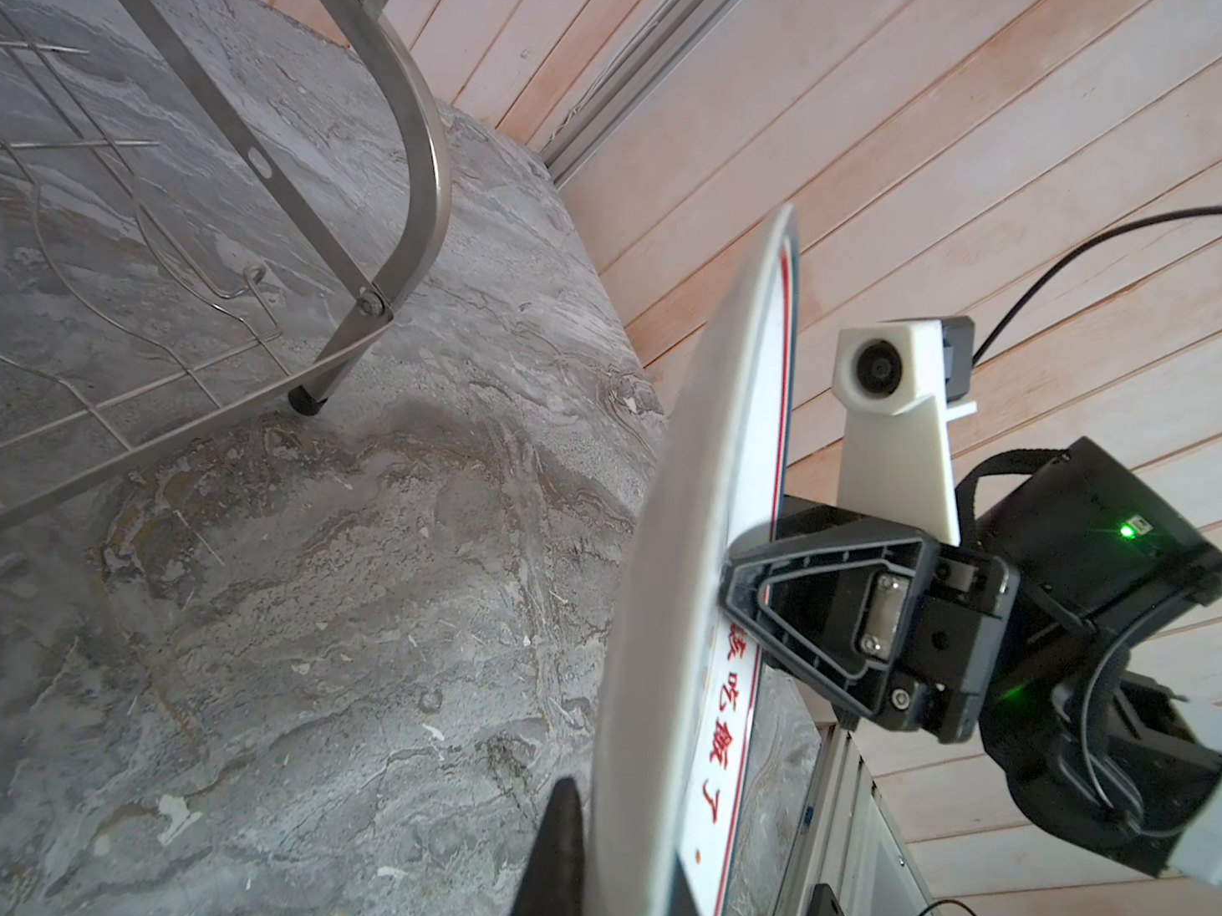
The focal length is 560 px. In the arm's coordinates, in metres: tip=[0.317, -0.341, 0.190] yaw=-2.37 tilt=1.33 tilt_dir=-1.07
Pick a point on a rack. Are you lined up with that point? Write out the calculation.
Rack: at (89, 381)
Spot straight below the gripper: (220, 912)
Gap right in the image ~ -0.114 m
Gap up in the image ~ 0.146 m
Image right, in the arm's axes = (cos(yaw), sin(yaw)) = (cos(-2.37), sin(-2.37)) = (-0.717, -0.697)
Image up, in the arm's axes = (-sin(yaw), cos(yaw)) = (0.697, -0.717)
Move = gap right * image right + gap up * image up = -0.114 * (-0.717, -0.697) + 0.146 * (0.697, -0.717) = (0.183, -0.025) m
Target = tip + move = (0.317, -0.341) + (0.183, -0.025) = (0.500, -0.366) m
Distance to move = sqrt(0.183**2 + (-0.025)**2) = 0.185 m
Lined up (within 0.02 m)? 0.185 >= 0.02, so no
